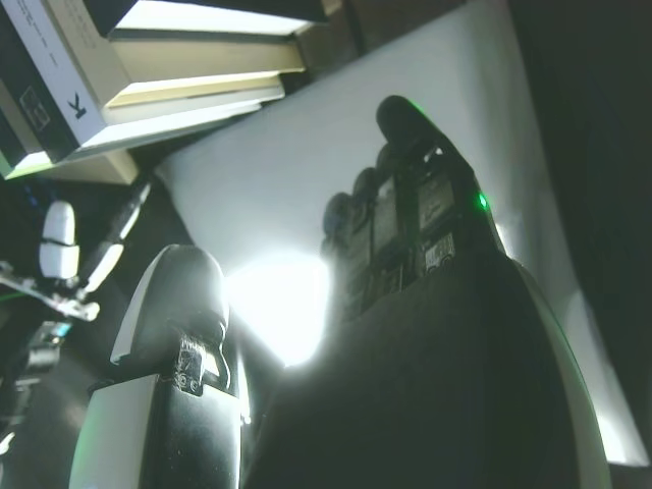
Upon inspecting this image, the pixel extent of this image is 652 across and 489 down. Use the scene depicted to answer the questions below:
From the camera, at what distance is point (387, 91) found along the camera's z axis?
34.2 centimetres

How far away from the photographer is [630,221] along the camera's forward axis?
40.2cm

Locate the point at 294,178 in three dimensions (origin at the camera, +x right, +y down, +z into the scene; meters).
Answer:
(-0.071, -0.107, 0.441)

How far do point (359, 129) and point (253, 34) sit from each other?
161 mm

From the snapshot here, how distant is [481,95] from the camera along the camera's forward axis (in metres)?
0.314

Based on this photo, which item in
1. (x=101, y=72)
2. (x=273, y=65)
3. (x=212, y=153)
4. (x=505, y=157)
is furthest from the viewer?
(x=212, y=153)

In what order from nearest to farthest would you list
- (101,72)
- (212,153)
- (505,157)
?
(101,72) < (505,157) < (212,153)

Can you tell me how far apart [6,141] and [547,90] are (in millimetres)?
486

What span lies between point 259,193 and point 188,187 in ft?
0.458

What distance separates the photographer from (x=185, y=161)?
20.07 inches

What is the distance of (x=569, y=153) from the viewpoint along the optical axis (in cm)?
39.8

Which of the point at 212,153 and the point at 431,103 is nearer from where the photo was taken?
the point at 431,103

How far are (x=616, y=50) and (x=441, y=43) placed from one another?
195 millimetres

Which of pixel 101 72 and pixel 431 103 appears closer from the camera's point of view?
pixel 101 72

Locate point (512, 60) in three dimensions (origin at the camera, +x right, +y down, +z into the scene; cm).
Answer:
(16.6, -20.2, 33.8)

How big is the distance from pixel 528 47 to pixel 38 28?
0.422m

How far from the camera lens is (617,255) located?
429 millimetres

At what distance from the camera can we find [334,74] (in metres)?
0.361

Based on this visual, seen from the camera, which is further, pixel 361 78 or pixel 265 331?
pixel 265 331

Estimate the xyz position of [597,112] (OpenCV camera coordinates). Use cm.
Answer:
(27.5, -16.3, 36.6)

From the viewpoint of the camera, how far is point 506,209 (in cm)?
35.8

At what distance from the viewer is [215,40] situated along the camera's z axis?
208 millimetres
